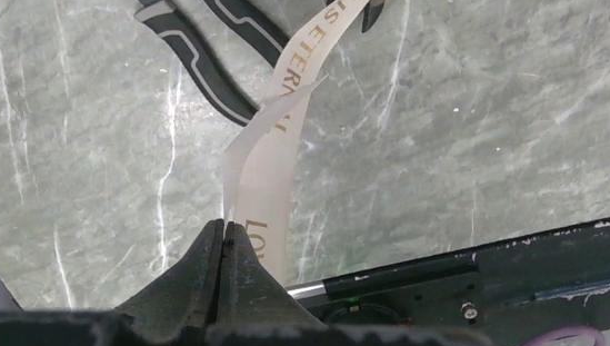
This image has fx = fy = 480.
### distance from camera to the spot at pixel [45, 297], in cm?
36.4 centimetres

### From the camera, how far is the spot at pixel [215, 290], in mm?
90 millimetres

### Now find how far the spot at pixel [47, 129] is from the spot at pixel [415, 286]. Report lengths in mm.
290 millimetres

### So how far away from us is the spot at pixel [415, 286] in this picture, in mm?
383 millimetres

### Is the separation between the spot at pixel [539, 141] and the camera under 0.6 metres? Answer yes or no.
Yes

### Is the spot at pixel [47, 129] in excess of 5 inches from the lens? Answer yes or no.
Yes

